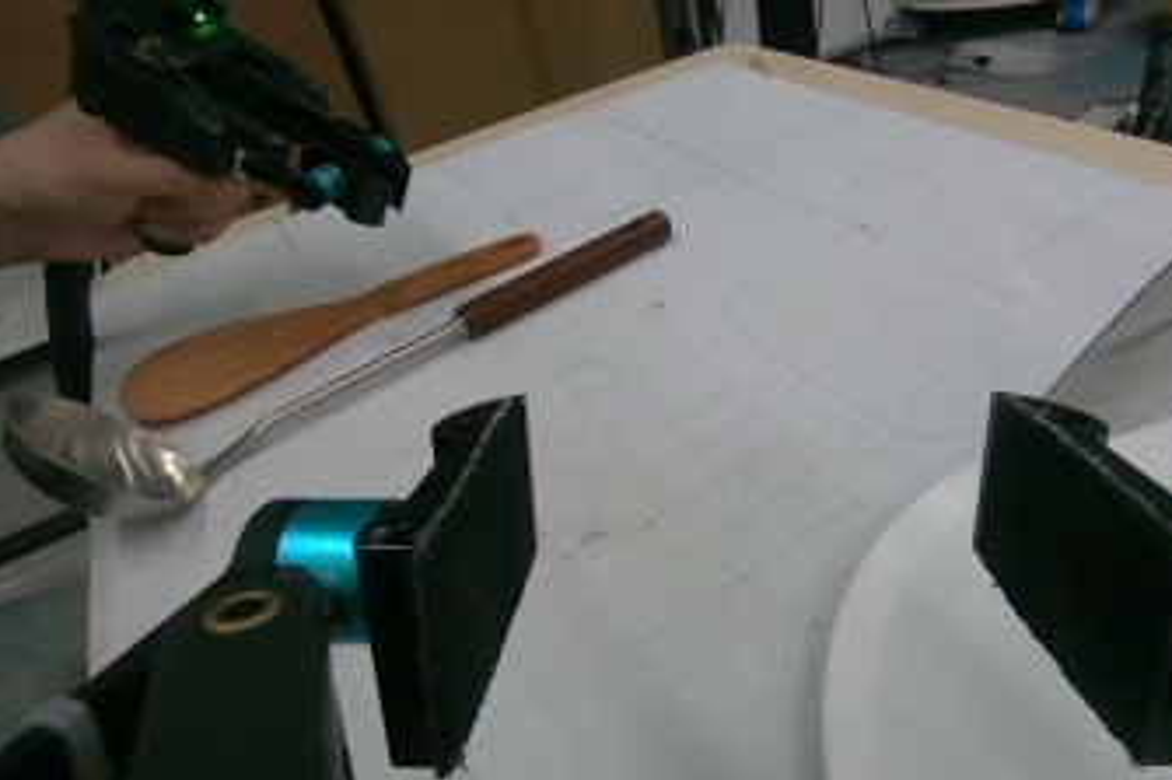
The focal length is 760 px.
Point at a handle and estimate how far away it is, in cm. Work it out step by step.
Position in the image: (620, 246)
Edge pixels: (465, 323), (669, 221)
Apparent span = √((669 - 465)² + (323 - 221)²) = 228 px
Physical span ≈ 12.3 cm
Depth = focal length × physical span / apparent span = 760 × 12.3 / 228 = 41.0 cm
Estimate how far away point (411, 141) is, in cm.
185.3
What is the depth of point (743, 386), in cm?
31.4
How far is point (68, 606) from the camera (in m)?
0.360
